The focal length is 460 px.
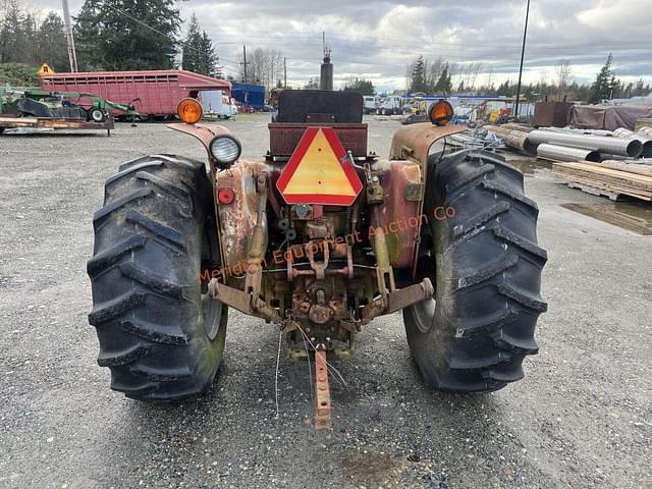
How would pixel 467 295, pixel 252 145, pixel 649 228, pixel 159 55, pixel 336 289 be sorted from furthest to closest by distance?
pixel 159 55
pixel 252 145
pixel 649 228
pixel 336 289
pixel 467 295

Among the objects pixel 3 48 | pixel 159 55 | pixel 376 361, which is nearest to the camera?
pixel 376 361

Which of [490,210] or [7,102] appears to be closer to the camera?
[490,210]

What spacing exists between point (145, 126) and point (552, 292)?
82.0ft

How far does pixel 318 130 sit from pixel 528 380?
2.39 meters

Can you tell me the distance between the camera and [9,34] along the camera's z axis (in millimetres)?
46000

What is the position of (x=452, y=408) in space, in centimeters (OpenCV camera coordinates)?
(82, 106, 299)

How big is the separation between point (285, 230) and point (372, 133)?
2276 cm

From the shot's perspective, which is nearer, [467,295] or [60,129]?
[467,295]

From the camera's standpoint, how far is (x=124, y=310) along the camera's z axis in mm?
2201

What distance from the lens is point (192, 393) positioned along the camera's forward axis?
2.46m

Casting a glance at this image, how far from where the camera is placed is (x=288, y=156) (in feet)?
10.4

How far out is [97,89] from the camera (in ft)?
90.8

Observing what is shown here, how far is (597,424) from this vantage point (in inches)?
116

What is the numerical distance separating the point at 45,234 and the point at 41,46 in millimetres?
53289

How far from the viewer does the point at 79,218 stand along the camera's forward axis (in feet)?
24.9

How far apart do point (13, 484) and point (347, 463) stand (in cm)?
172

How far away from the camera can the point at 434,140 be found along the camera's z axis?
2.64 m

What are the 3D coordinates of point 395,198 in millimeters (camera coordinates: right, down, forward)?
(414, -275, 2748)

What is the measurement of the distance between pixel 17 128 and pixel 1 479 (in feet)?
74.2

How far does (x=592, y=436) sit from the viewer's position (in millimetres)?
2824

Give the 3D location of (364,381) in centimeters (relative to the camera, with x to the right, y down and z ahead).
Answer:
(27, 97, 328)

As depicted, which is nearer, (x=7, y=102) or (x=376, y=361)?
(x=376, y=361)
